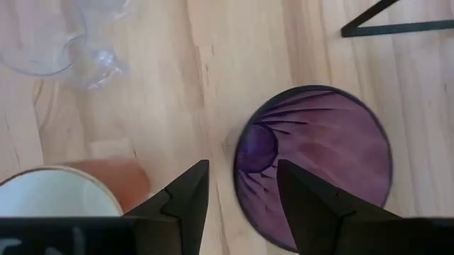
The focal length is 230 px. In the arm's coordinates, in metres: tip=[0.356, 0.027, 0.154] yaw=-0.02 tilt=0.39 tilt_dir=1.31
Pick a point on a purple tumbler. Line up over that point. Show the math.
Purple tumbler: at (312, 159)
Spot straight below the gripper: (221, 146)
Error right in the image ≈ 0.109 m
Error up in the image ≈ -0.016 m
Image right, in the arm's axes = (cos(yaw), sin(yaw)) = (cos(-0.02), sin(-0.02)) = (1.000, -0.020)
Image up, in the arm's axes = (-sin(yaw), cos(yaw)) = (0.020, 1.000)
Move = error right × image right + error up × image up = 0.109 × (1.000, -0.020) + (-0.016) × (0.020, 1.000) = (0.109, -0.018) m
Goal = tip + move = (0.356, 0.027) + (0.109, -0.018) = (0.465, 0.009) m
Distance to move = √(0.109² + (-0.018)²) = 0.110 m
Lined up to begin with (within 0.02 m)? 0.110 ≥ 0.02, so no
